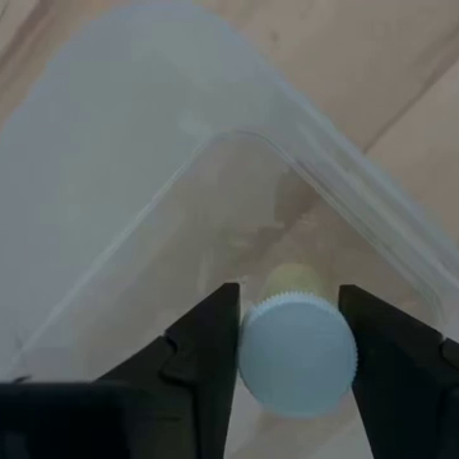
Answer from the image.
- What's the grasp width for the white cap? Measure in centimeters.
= 2.5
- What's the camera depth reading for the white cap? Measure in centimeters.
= 8.6
